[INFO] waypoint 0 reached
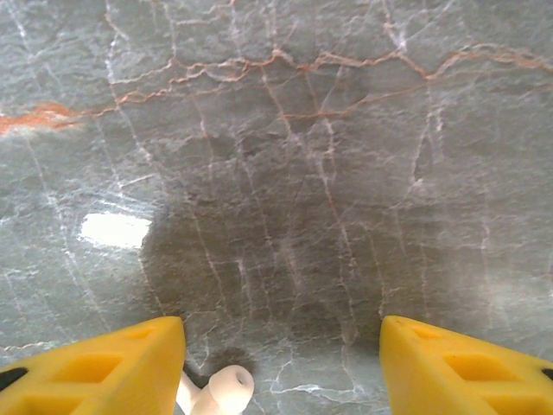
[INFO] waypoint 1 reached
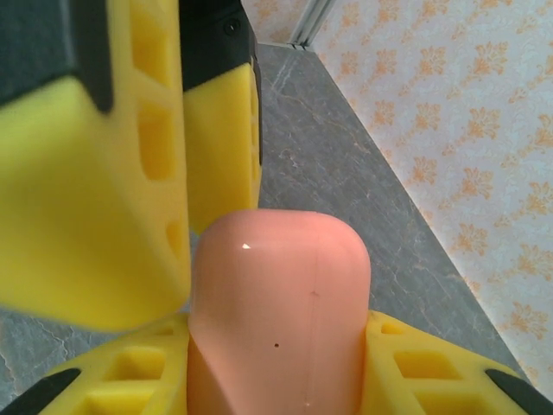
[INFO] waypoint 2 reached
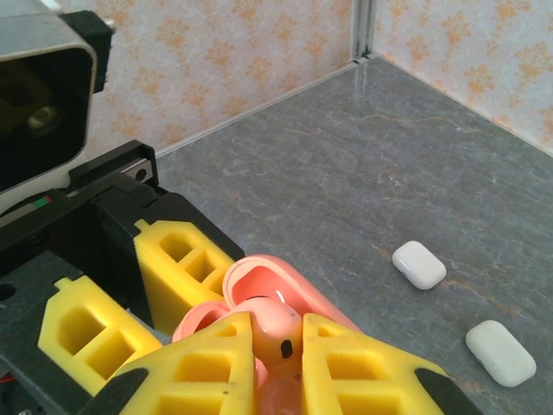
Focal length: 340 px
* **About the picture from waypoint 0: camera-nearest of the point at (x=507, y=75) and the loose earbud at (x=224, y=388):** The point at (x=507, y=75).
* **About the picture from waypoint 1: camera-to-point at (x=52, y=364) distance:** 10.7 inches.
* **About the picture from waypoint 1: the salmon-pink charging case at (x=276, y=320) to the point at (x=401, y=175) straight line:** 24.8 inches.
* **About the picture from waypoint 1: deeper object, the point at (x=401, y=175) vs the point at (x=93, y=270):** The point at (x=401, y=175).
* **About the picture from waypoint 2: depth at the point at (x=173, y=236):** 4.6 inches.
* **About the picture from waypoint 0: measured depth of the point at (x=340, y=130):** 3.0 inches.
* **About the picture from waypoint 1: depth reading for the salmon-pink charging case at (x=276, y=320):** 3.0 inches.
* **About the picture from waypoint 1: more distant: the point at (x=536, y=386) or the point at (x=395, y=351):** The point at (x=536, y=386).
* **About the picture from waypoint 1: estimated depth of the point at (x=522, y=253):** 20.0 inches.
